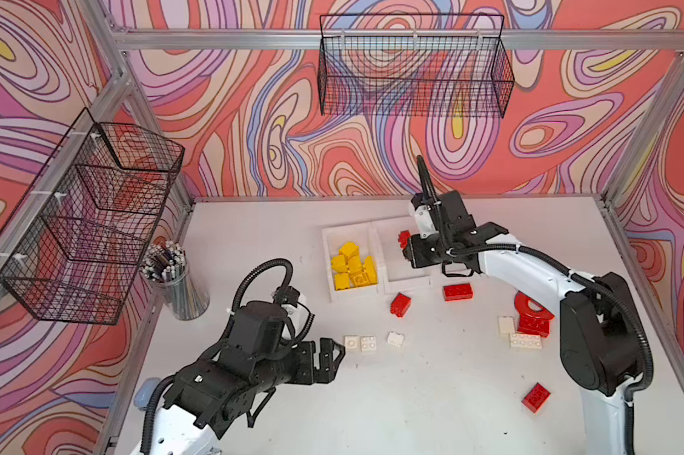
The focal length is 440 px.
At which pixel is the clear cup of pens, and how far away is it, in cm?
(165, 265), 88.5 cm
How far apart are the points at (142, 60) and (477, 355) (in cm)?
97.1
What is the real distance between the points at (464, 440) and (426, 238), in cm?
38.9
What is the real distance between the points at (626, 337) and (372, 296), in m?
0.56
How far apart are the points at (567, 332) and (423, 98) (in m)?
0.70
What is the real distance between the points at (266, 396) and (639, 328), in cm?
51.8
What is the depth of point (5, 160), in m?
0.67
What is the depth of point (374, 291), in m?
1.01
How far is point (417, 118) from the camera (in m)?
1.12
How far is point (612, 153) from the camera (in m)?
1.19
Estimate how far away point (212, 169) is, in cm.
121.4
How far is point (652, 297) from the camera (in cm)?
109.4
